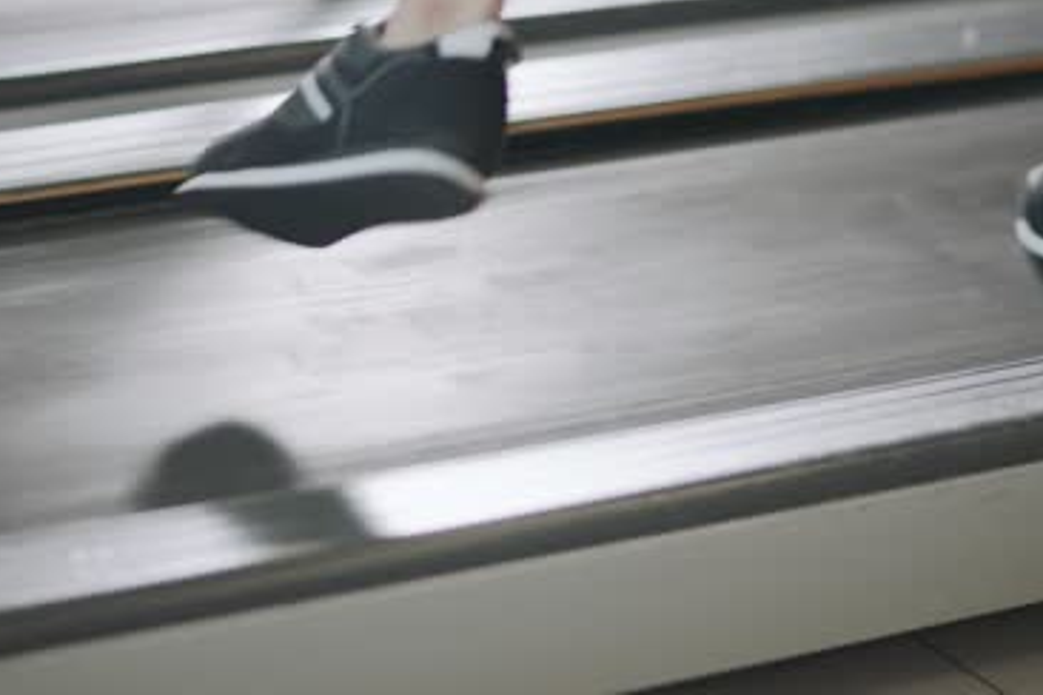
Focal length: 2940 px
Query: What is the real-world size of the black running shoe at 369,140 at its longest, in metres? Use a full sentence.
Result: Physically, the black running shoe at 369,140 is about 0.270 metres in length.
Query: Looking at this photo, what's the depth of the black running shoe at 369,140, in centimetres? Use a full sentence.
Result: The camera sees the black running shoe at 369,140 at a depth of 219.7 centimetres.
